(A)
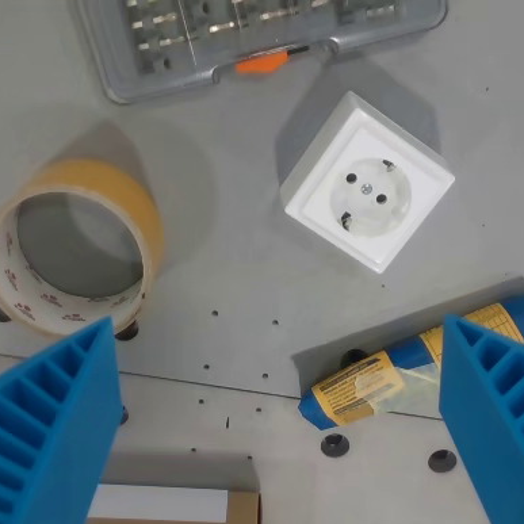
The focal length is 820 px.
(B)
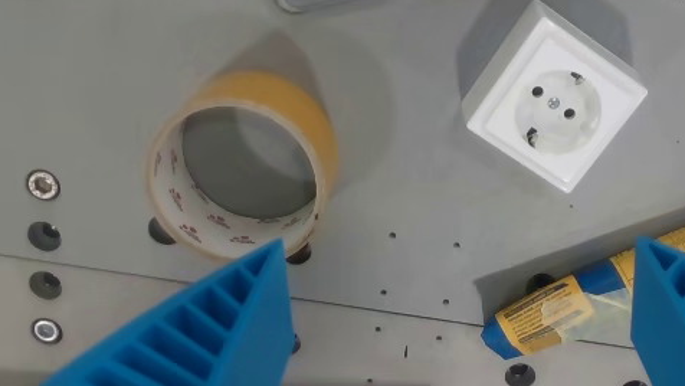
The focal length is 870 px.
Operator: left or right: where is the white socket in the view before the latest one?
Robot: right
